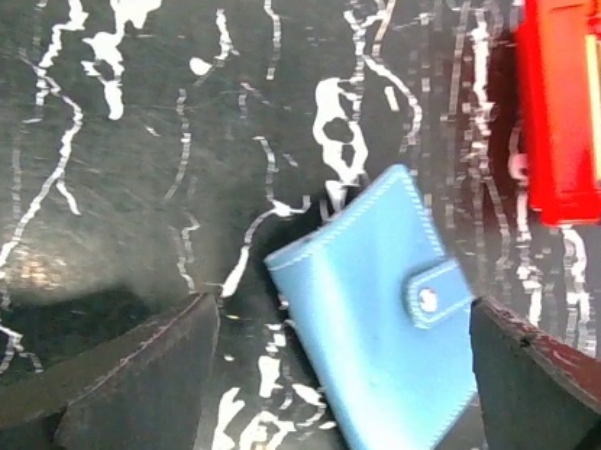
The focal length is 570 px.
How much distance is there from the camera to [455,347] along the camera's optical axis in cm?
23.5

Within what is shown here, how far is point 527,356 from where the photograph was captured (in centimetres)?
9.9

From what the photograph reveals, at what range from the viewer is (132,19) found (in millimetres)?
185

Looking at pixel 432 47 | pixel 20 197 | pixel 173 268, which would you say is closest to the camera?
pixel 20 197

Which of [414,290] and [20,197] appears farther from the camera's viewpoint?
[414,290]

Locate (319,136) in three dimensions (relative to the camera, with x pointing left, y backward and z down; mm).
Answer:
(-8, -224, -35)

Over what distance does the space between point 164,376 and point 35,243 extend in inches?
2.98

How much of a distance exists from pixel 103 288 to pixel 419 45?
0.177 meters

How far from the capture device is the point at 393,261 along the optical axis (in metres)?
0.217

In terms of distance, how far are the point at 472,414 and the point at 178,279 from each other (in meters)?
0.166

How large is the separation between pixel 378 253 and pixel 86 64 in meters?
0.117

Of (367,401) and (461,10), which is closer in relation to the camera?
(367,401)

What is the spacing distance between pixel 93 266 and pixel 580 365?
0.447 feet

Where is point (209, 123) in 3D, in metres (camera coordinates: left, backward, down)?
(0.031, -0.198, -0.035)

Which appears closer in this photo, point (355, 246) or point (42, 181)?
point (42, 181)

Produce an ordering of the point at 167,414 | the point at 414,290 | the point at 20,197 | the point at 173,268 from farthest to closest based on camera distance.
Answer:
the point at 414,290 → the point at 173,268 → the point at 20,197 → the point at 167,414

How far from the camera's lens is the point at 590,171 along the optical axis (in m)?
0.262

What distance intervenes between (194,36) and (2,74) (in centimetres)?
6.2

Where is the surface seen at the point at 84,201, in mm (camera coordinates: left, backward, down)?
(64, -173, -7)

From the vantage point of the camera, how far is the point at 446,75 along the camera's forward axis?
0.271m

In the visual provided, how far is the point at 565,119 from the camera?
0.869 feet

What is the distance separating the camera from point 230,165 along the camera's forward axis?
0.202 m

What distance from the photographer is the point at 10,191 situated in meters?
0.162
